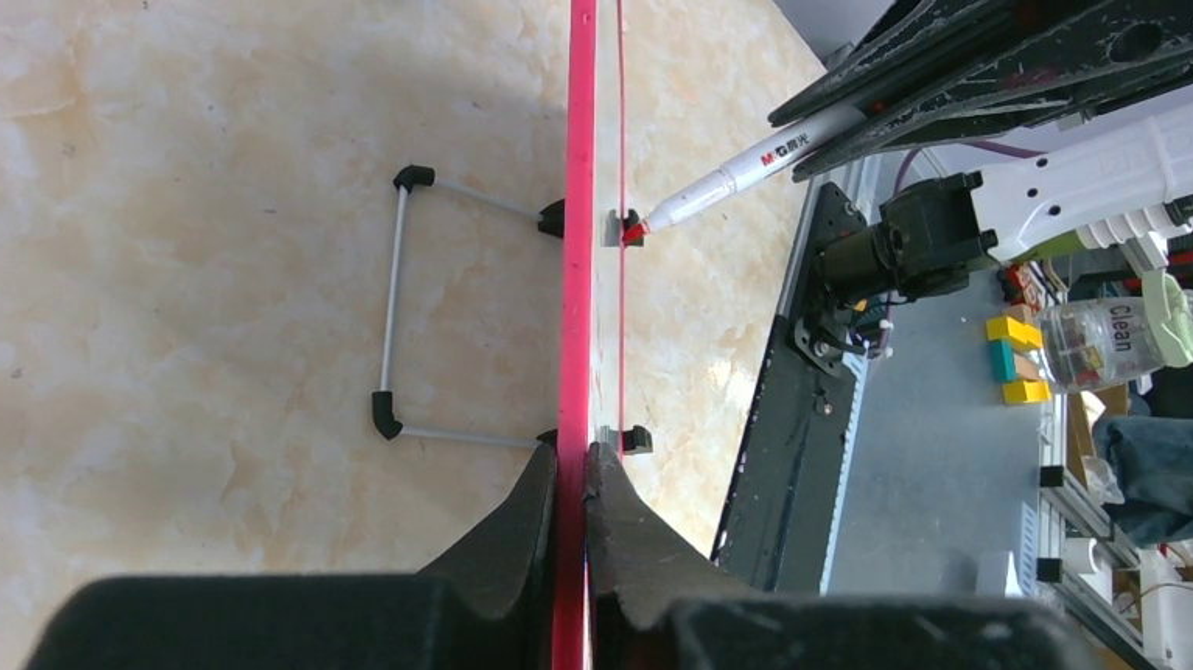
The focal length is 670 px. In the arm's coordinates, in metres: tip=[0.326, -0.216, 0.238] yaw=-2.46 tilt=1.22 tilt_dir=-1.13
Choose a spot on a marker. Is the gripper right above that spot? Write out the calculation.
Marker: pixel (808, 132)
Spot straight below the gripper: (319, 516)
Gap right in the picture ≈ 0.064 m
Gap up in the picture ≈ 0.096 m
Picture right, in the arm's axes = (cos(yaw), sin(yaw)) = (cos(-2.46), sin(-2.46)) = (-0.777, -0.630)
Picture up, in the arm's axes = (-sin(yaw), cos(yaw)) = (0.630, -0.777)
Move = gap right × picture right + gap up × picture up = 0.064 × (-0.777, -0.630) + 0.096 × (0.630, -0.777) = (0.011, -0.115) m
Target = tip + move = (0.326, -0.216) + (0.011, -0.115) = (0.337, -0.331) m
Length of the move = √(0.011² + (-0.115)²) = 0.116 m
Lined up (within 0.02 m)? 0.116 ≥ 0.02, so no
